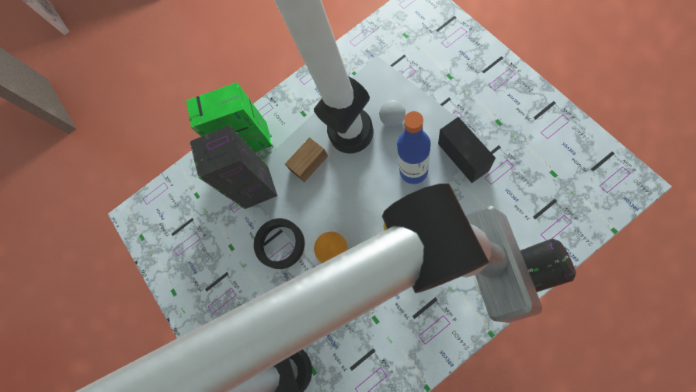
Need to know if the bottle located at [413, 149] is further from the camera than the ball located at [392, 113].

no

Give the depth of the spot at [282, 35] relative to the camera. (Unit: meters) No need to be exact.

1.91

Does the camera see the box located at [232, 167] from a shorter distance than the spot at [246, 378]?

no

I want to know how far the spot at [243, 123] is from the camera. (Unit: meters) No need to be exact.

0.82

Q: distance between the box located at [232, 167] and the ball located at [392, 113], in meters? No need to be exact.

0.35

